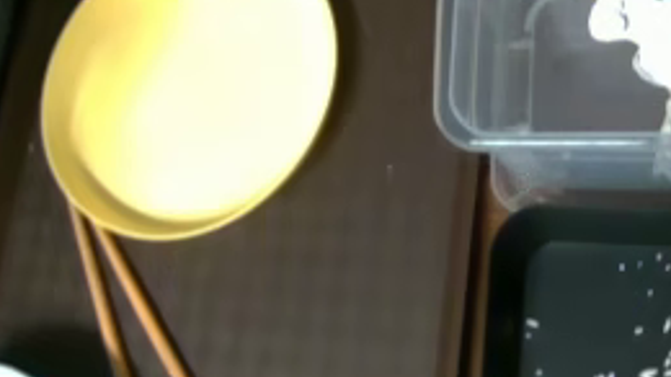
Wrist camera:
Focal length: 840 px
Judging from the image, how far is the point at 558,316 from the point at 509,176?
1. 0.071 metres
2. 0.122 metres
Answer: 1
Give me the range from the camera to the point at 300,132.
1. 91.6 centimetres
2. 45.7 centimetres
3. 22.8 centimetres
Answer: 2
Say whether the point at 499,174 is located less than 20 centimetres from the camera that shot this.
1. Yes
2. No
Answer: 2
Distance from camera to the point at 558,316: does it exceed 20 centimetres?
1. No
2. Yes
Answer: 2
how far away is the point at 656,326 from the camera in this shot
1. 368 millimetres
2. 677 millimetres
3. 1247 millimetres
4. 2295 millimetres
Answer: 1
